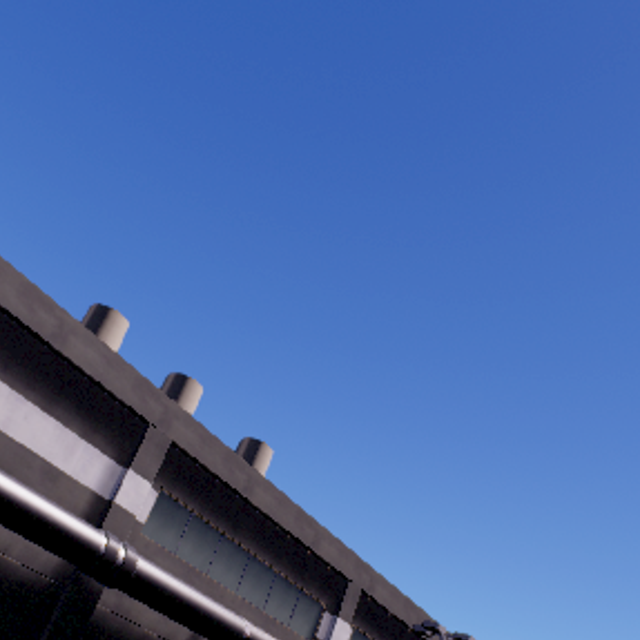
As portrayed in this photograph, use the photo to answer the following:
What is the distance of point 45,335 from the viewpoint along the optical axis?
56.7ft

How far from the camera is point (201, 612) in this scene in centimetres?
1837

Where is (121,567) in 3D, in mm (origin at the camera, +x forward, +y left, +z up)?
(16486, 4913, -6165)

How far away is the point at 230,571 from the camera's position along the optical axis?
21580 mm

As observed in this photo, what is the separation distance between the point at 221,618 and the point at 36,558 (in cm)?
562

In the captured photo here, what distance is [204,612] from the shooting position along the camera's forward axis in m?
18.4

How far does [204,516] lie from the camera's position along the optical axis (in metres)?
20.9

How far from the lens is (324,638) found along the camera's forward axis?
967 inches

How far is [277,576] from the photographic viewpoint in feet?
76.3

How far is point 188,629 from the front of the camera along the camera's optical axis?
1973 centimetres

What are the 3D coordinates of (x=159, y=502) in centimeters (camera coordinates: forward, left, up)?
(1976, 467, -537)

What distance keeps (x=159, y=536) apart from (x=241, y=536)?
10.9ft

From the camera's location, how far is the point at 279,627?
2282 cm

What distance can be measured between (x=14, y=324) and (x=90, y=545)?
5698 mm

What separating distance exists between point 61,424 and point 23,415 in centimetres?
108

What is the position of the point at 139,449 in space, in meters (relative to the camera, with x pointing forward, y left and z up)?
(19.06, 5.03, -3.66)

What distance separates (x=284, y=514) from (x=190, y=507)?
4.00 meters

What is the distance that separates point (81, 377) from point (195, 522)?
19.1ft
